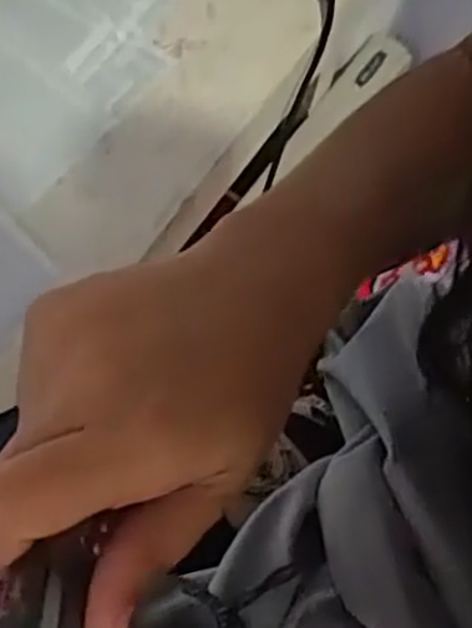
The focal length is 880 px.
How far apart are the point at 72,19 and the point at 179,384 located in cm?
48.1

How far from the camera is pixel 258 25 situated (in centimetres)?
68.3

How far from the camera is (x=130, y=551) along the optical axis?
0.213 m

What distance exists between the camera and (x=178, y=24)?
2.182 feet

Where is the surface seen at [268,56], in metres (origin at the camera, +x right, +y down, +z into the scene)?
(0.022, -0.185, 0.666)

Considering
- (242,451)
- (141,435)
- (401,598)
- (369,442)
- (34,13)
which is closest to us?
(141,435)

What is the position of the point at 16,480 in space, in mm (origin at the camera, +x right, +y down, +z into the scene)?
(-52, 39, 202)

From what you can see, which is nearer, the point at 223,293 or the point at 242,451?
the point at 242,451

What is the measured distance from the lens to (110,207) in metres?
0.598

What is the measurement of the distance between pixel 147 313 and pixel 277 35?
0.499m

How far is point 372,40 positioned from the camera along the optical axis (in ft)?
3.035

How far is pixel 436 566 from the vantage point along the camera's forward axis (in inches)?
13.35

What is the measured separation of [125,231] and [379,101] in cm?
25.5

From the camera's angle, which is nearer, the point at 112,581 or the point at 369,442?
the point at 112,581

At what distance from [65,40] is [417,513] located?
43.7 cm

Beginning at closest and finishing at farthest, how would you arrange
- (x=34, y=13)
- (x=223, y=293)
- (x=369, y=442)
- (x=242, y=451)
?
(x=242, y=451) → (x=223, y=293) → (x=369, y=442) → (x=34, y=13)

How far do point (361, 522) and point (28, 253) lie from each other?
326mm

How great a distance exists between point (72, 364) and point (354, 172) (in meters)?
0.179

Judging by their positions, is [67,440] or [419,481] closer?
[67,440]

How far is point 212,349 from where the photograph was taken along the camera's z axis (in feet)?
0.778

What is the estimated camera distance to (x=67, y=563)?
21.5 cm

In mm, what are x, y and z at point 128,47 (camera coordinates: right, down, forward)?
(-78, -190, 651)

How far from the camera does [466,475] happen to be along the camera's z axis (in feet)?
1.137
